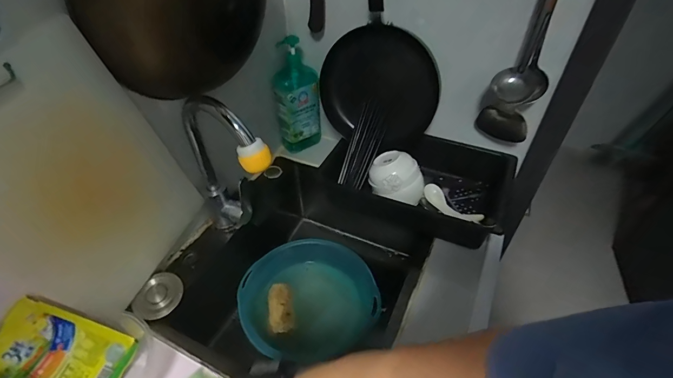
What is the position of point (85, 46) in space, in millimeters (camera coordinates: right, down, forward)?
(-296, -168, 412)

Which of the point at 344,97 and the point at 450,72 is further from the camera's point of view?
the point at 450,72

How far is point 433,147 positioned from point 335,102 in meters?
0.243

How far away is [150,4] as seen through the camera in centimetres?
44.2

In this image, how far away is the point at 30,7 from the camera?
1.199ft

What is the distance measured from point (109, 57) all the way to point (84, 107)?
0.270 feet

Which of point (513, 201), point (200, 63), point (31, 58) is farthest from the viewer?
point (513, 201)

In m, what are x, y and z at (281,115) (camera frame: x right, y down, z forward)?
(-0.132, -0.176, 0.833)

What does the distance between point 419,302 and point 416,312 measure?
0.017 meters

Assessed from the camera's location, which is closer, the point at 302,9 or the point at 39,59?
the point at 39,59

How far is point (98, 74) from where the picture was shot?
43.2 centimetres

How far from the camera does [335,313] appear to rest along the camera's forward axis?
0.820 metres

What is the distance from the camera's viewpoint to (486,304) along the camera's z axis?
2.129ft

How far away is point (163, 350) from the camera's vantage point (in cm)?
54.1

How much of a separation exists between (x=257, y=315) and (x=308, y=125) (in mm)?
438

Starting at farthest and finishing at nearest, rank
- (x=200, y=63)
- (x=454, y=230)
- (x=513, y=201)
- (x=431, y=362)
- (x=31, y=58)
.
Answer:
1. (x=513, y=201)
2. (x=454, y=230)
3. (x=200, y=63)
4. (x=31, y=58)
5. (x=431, y=362)

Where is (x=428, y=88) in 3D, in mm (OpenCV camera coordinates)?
(180, -197, 685)

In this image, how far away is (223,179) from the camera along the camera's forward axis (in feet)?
2.254

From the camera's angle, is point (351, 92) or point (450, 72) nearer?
point (351, 92)

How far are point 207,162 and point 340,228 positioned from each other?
0.435 metres

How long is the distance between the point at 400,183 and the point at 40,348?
622mm

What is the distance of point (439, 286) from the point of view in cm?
62.0

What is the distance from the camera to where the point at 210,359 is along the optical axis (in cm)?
53.8
